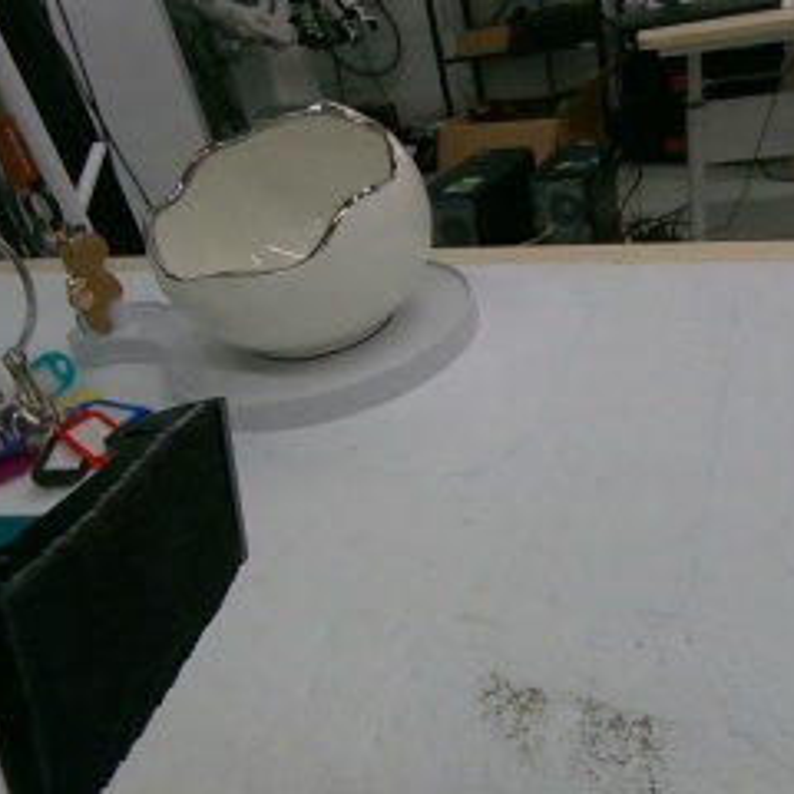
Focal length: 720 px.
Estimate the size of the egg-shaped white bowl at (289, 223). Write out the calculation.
True size ≈ 12.5 cm
Opposite edges: (170, 297), (422, 179)
Size in the image = √((422 − 170)² + (297 − 179)²) = 278 px
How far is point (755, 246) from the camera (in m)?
0.45
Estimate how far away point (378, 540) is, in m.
0.25
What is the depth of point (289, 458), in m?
0.31
